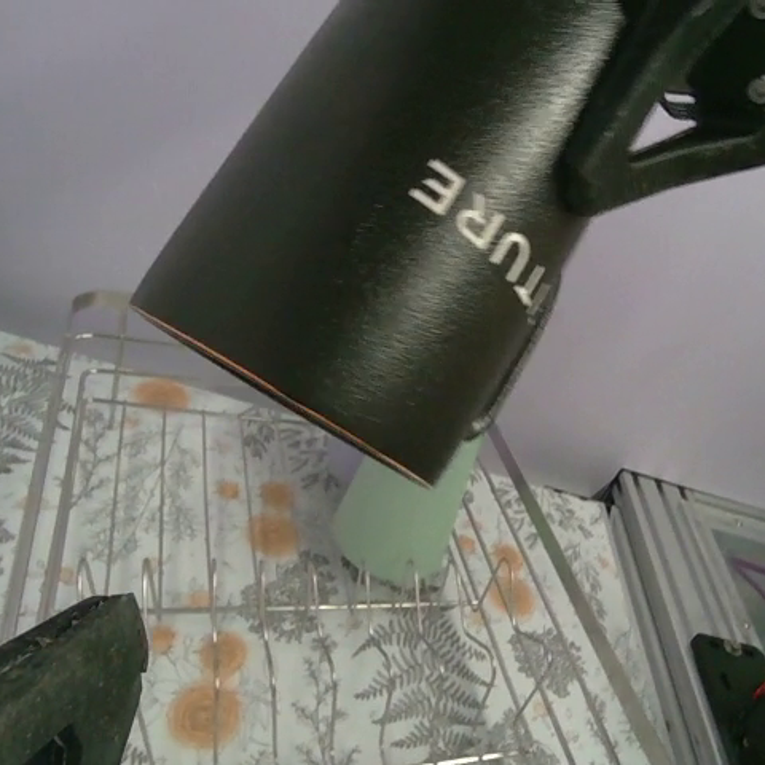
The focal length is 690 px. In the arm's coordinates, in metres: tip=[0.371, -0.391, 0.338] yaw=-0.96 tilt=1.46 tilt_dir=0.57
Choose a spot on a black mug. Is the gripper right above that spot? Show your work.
Black mug: pixel (354, 271)
Going straight down, the gripper lands: below the picture
Offset right in the picture ≈ -0.029 m
Offset up in the picture ≈ 0.060 m
Picture right, in the arm's axes = (cos(yaw), sin(yaw)) = (cos(-0.96), sin(-0.96)) = (0.574, -0.819)
Picture up, in the arm's axes = (-sin(yaw), cos(yaw)) = (0.819, 0.574)
Move = offset right * picture right + offset up * picture up = -0.029 * (0.574, -0.819) + 0.060 * (0.819, 0.574) = (0.032, 0.058) m
Target = tip + move = (0.371, -0.391) + (0.032, 0.058) = (0.403, -0.333) m
Length of the move = sqrt(0.032^2 + 0.058^2) = 0.066 m
Lined up (within 0.02 m)? 0.066 >= 0.02, so no
